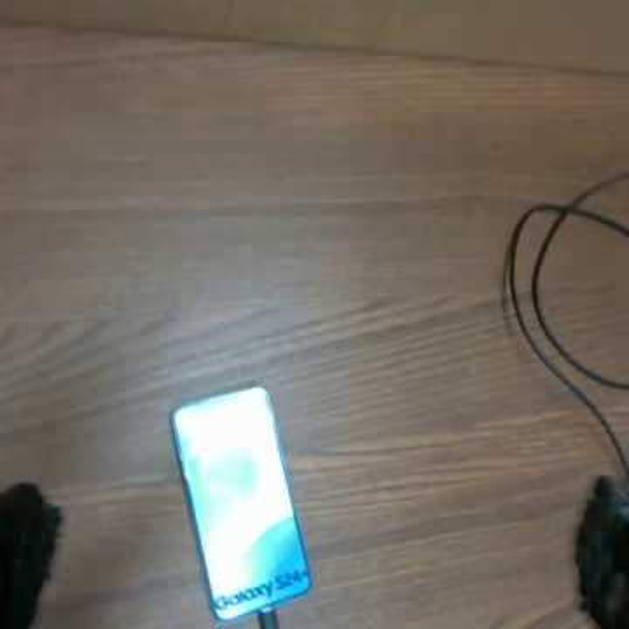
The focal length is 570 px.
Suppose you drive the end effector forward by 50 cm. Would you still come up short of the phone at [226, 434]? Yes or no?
No
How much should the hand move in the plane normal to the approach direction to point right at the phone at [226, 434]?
Left by 7.4 cm; down by 20.1 cm
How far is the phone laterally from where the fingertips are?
Left by 7.4 cm
